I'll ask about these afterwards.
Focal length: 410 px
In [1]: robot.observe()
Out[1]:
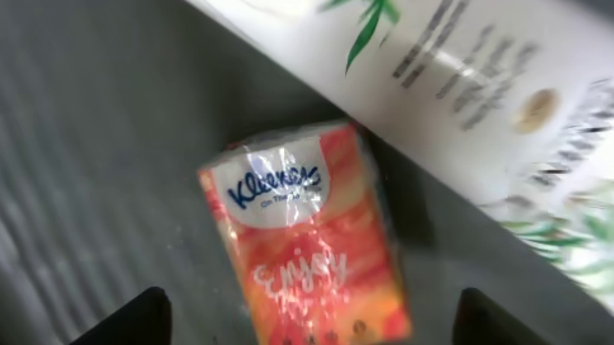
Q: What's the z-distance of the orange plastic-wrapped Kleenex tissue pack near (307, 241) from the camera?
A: 5.1 inches
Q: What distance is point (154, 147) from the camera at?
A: 6.4 inches
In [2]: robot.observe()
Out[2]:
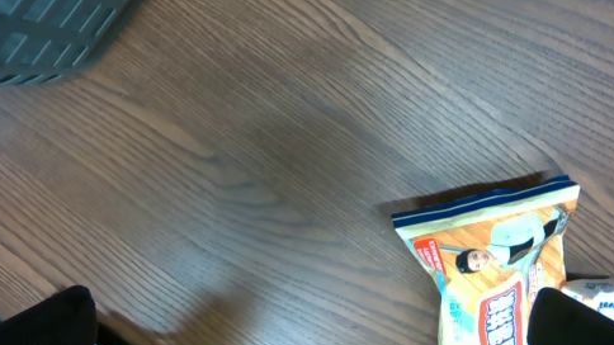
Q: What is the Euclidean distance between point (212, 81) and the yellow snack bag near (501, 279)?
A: 10.9 inches
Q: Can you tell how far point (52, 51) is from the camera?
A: 11.1 inches
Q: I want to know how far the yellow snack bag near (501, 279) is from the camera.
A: 11.8 inches
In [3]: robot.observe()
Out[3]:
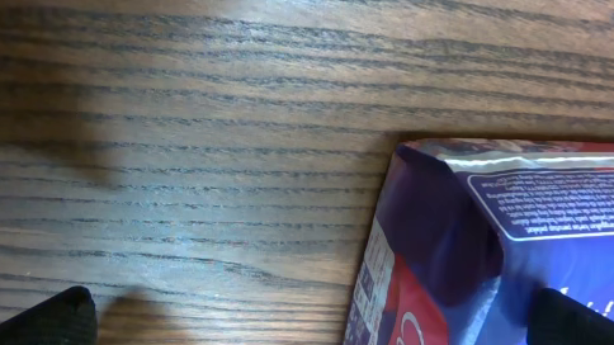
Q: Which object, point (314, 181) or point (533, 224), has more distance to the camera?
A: Point (314, 181)
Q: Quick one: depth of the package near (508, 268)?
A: 3.6 inches
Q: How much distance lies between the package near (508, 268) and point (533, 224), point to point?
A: 0.6 inches
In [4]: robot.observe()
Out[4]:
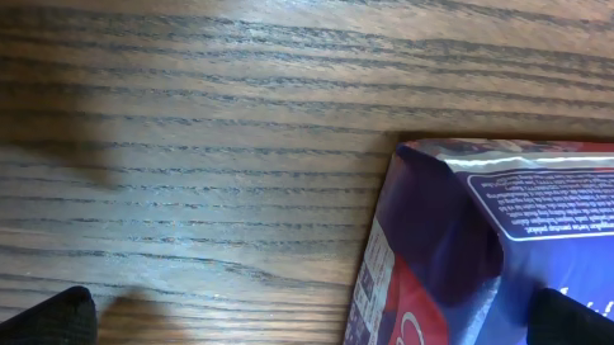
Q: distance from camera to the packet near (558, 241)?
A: 3.5 inches
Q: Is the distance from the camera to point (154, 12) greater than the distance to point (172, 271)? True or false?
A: False
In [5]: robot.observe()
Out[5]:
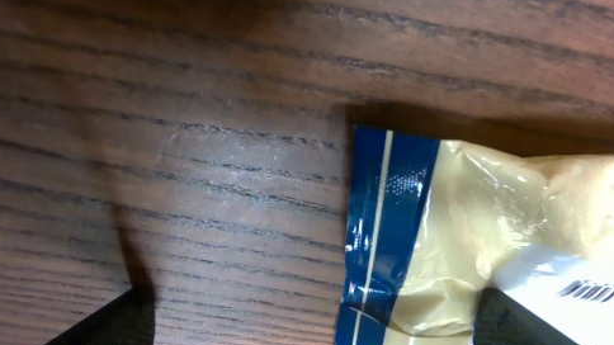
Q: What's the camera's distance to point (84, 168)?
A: 2.9 inches
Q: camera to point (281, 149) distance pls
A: 2.9 inches
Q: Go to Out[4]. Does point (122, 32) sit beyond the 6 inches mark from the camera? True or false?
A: False
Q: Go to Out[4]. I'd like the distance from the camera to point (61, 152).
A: 4.2 inches
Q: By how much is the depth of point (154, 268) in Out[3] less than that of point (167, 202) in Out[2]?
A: 9.6 inches
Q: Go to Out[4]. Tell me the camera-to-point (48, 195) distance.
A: 4.4 inches
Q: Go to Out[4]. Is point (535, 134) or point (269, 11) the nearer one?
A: Point (269, 11)
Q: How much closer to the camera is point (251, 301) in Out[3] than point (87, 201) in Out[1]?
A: 1.1 inches
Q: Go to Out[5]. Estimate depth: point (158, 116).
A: 2.7 inches
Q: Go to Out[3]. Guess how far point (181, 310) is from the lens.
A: 5.5 inches
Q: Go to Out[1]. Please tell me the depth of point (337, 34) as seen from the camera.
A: 4.0 inches
